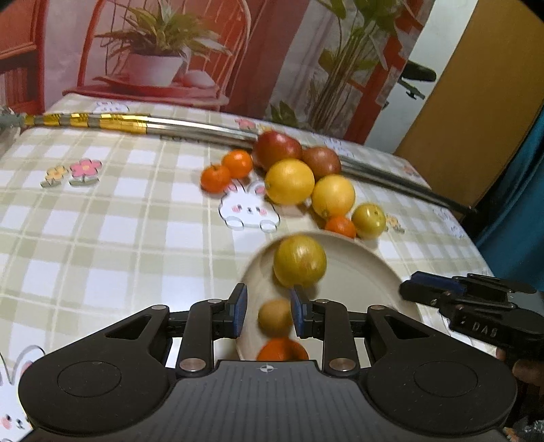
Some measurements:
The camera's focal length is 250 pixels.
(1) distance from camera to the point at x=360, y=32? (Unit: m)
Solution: Somewhere near 0.523 metres.
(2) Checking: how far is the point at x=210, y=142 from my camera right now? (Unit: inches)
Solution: Estimated at 14.0 inches.
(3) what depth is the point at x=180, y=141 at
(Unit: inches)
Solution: 13.3 inches.
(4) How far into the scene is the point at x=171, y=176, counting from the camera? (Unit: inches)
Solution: The depth is 11.2 inches.
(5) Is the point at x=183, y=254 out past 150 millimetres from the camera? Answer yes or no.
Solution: yes
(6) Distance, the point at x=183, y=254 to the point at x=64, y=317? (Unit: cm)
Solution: Looks like 12.1 centimetres.
